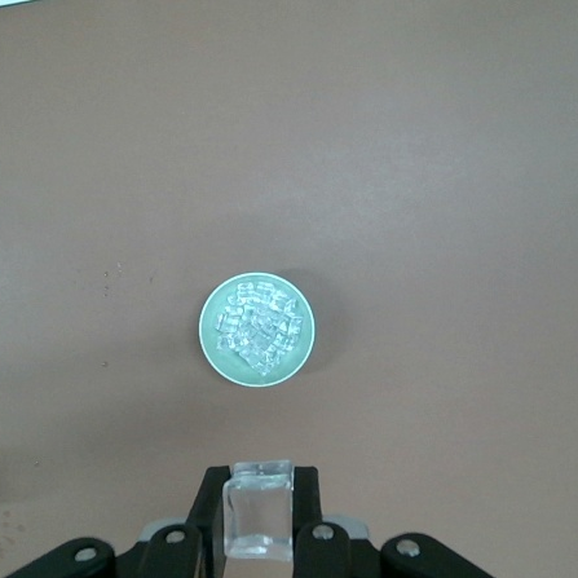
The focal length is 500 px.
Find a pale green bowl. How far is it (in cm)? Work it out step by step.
Position in the image: (210, 344)
Endpoints: (199, 330), (314, 330)
Apparent size = 314 - 199 = 115 px
Physical size ~ 13.6 cm
Distance = focal length * physical size / apparent size = 500 * 13.6 / 115 = 59.1 cm
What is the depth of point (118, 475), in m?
0.654
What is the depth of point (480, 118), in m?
0.600
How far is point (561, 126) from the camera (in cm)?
60.0
